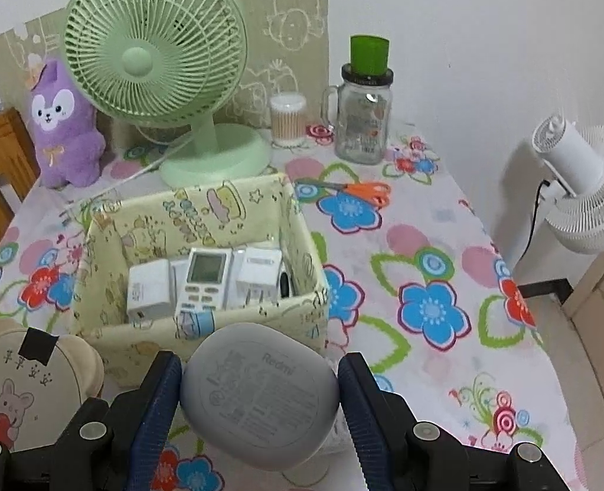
From the viewpoint of this photo, the remote at <204, 287> is 337 mm away.
From the viewpoint of this photo, the fabric bin at <121, 243> is 346 mm away.
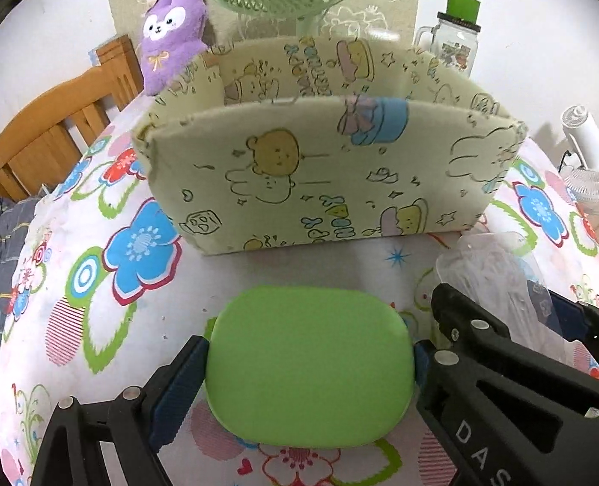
From the viewpoint of this photo, the pale yellow cartoon-print storage box at <318, 168> is 108 mm away.
From the viewpoint of this photo, the spot at <188, 146> is 91 mm away.
